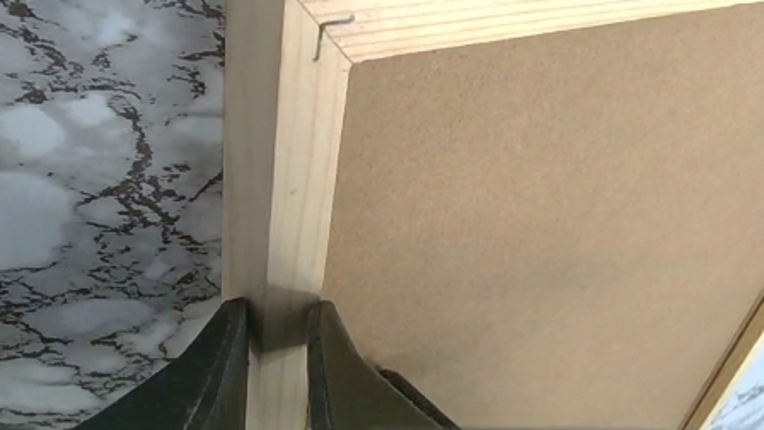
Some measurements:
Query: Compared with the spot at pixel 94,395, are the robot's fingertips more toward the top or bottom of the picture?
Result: top
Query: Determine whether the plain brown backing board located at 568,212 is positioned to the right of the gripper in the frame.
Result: yes
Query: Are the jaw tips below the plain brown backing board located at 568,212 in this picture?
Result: yes
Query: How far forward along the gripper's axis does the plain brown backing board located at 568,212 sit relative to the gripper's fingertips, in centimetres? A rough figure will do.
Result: 5 centimetres
